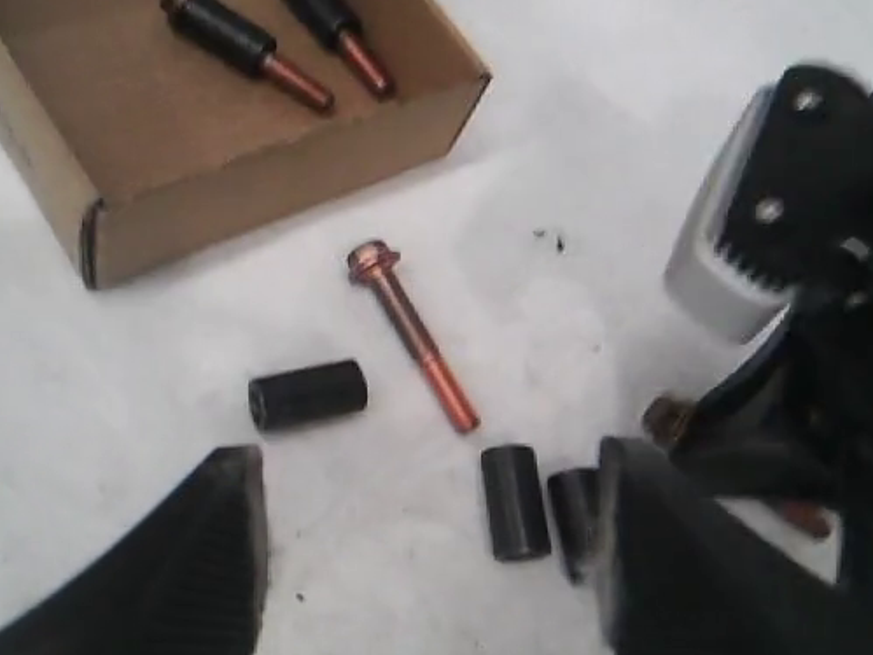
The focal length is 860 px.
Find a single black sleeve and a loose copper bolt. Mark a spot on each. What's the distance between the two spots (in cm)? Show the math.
Single black sleeve: at (308, 396), depth: about 25.6 cm
Loose copper bolt: at (412, 335), depth: about 28.5 cm
Offset across the image: about 3.4 cm
Depth offset = 28.5 - 25.6 = 2.9 cm
Total distance = sqrt(offset across the image^2 + depth offset^2) = sqrt(3.4^2 + 2.9^2) = 4.5 cm
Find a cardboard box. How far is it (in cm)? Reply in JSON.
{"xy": [280, 174], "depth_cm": 26.7}
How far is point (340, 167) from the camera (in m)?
0.289
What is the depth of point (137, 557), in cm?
8.6
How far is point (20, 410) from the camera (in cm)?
24.1
